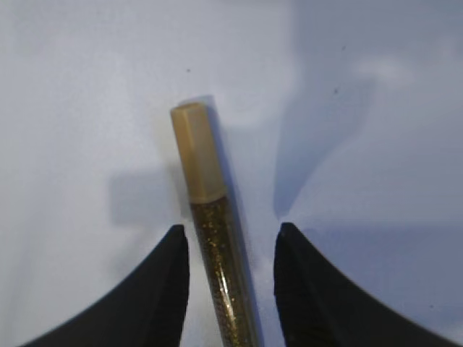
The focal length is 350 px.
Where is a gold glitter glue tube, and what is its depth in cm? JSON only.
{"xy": [213, 239], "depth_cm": 12.4}
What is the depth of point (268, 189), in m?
0.132
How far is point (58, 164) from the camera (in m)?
0.130
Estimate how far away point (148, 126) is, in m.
0.125
